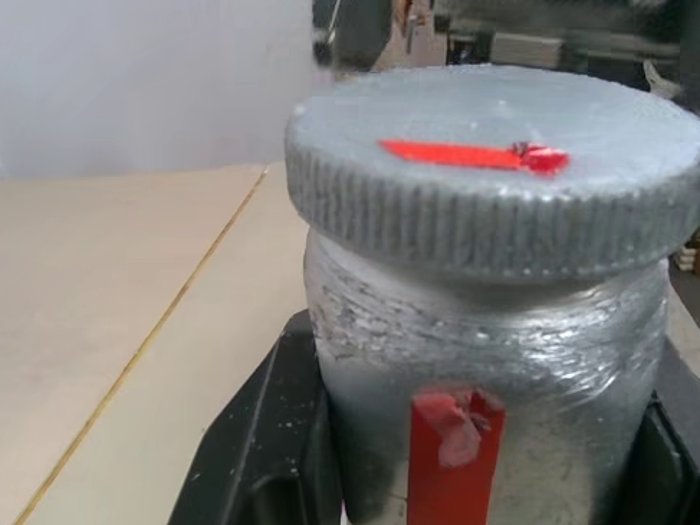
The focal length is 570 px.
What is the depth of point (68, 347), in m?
0.400
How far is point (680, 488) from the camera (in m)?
0.060
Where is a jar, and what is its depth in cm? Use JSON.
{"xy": [487, 301], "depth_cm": 5.4}
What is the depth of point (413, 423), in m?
0.060
